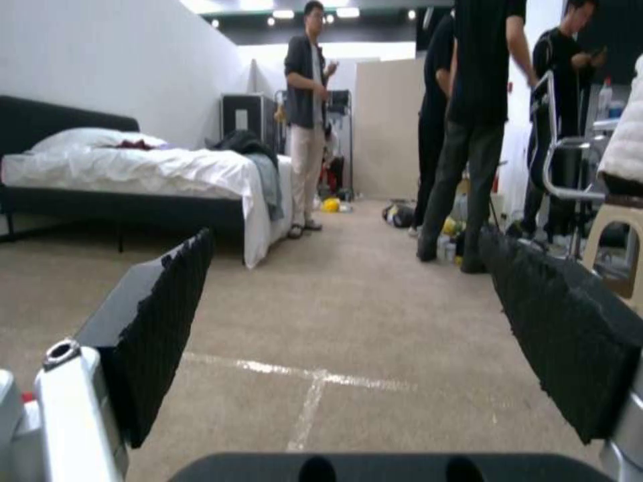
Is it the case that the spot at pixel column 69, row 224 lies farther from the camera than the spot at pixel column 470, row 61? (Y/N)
Y
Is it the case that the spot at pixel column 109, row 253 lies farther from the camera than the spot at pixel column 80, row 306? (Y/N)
Y
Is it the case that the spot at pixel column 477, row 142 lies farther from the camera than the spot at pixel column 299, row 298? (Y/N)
Y
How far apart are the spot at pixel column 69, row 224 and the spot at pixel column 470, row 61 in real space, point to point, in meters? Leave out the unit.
3.63
